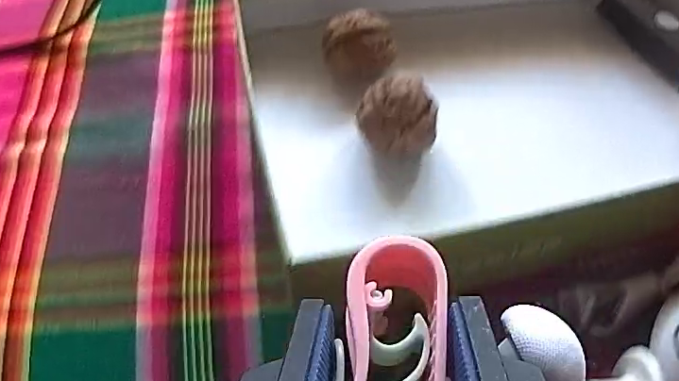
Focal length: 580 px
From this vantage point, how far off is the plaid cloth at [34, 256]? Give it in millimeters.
172 millimeters

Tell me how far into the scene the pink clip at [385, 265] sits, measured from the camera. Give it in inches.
5 inches

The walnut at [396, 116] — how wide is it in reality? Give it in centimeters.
3 centimeters

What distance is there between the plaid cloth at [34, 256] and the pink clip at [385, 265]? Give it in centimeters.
13 centimeters

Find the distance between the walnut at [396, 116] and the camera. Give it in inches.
8 inches

